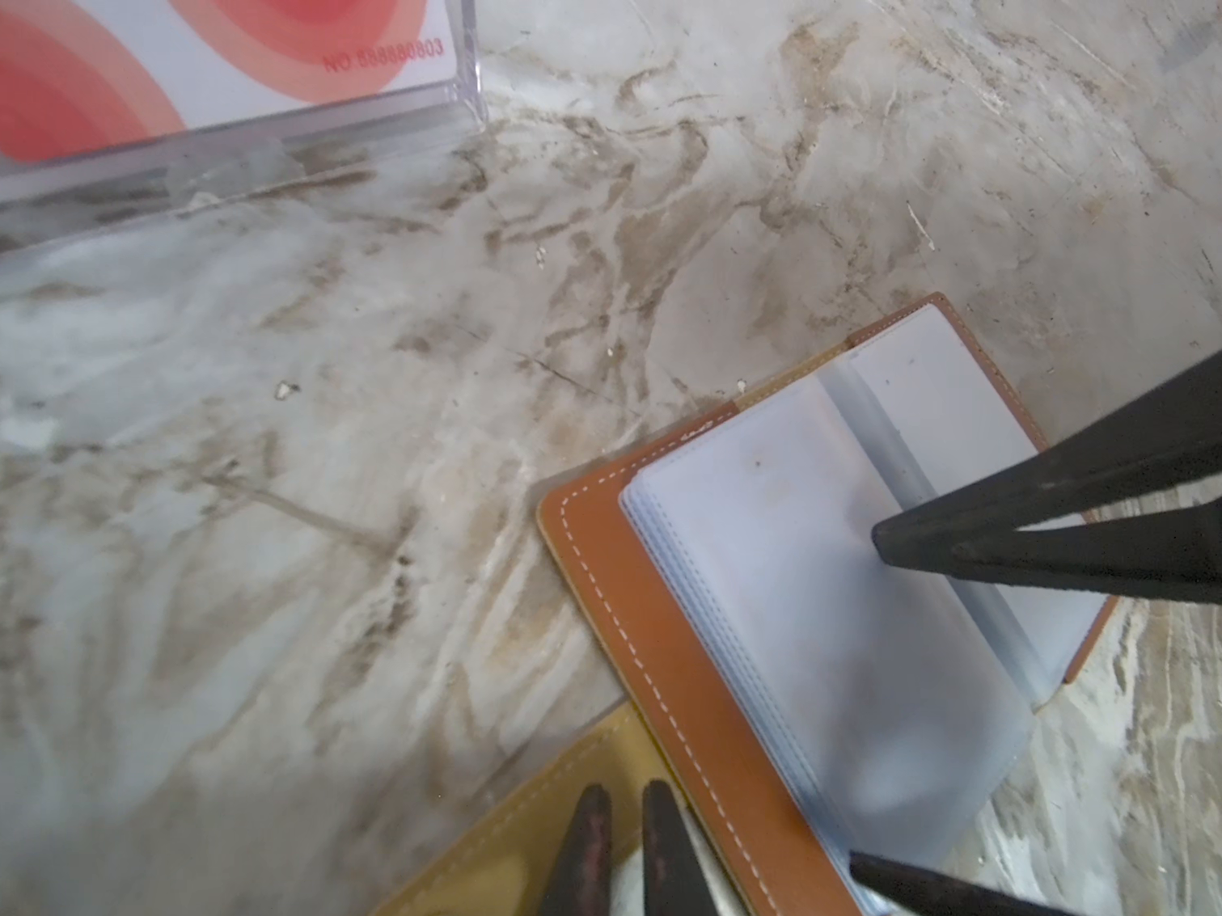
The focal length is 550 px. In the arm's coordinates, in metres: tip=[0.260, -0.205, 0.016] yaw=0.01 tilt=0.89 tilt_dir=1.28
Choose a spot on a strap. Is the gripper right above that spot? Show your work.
Strap: at (500, 859)
Spot straight below the gripper: (606, 821)
Offset right in the picture ≈ -0.020 m
Offset up in the picture ≈ -0.004 m
Picture right, in the arm's axes = (cos(yaw), sin(yaw)) = (cos(0.01), sin(0.01)) = (1.000, 0.010)
Picture up, in the arm's axes = (-sin(yaw), cos(yaw)) = (-0.010, 1.000)
Move = offset right * picture right + offset up * picture up = -0.020 * (1.000, 0.010) + (-0.004) * (-0.010, 1.000) = (-0.020, -0.004) m
Goal = tip + move = (0.260, -0.205) + (-0.020, -0.004) = (0.240, -0.209) m
Distance to move = sqrt((-0.020)^2 + (-0.004)^2) = 0.02040 m
Lined up (within 0.02 m)? 0.02040 >= 0.02, so no
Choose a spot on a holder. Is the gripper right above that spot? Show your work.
Holder: at (665, 673)
Spot straight below the gripper: (606, 821)
Offset right in the picture ≈ 0.009 m
Offset up in the picture ≈ 0.024 m
Picture right, in the arm's axes = (cos(yaw), sin(yaw)) = (cos(0.01), sin(0.01)) = (1.000, 0.010)
Picture up, in the arm's axes = (-sin(yaw), cos(yaw)) = (-0.010, 1.000)
Move = offset right * picture right + offset up * picture up = 0.009 * (1.000, 0.010) + 0.024 * (-0.010, 1.000) = (0.009, 0.024) m
Goal = tip + move = (0.260, -0.205) + (0.009, 0.024) = (0.269, -0.181) m
Distance to move = sqrt(0.009^2 + 0.024^2) = 0.026 m
Lined up (within 0.02 m)? 0.026 >= 0.02, so no
